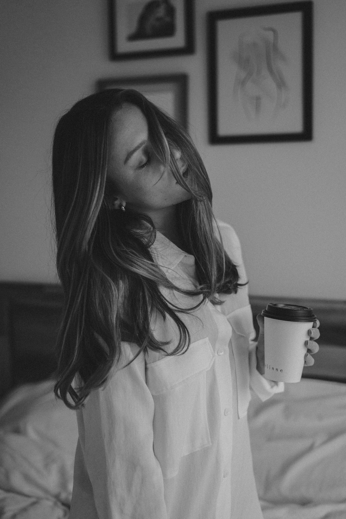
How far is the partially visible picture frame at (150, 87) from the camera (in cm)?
188.2
